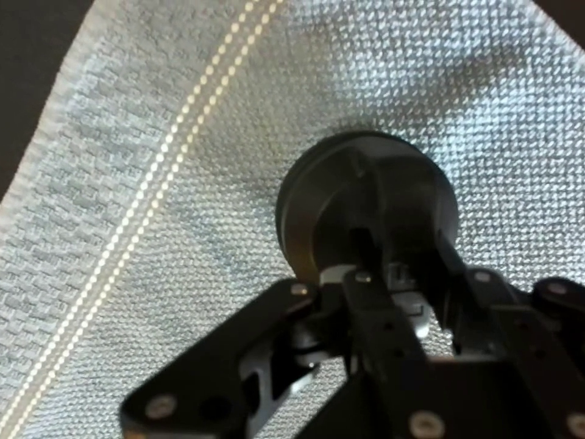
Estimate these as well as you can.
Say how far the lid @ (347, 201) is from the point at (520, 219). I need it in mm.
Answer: 121
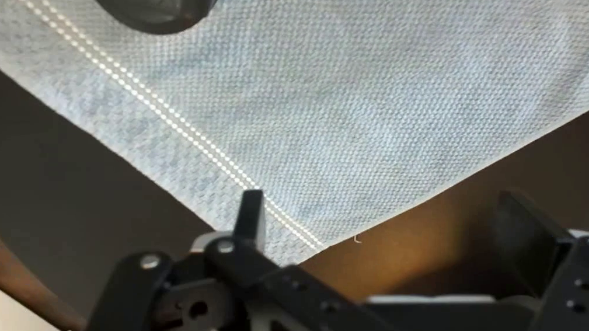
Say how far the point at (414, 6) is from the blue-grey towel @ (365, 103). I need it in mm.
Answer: 79
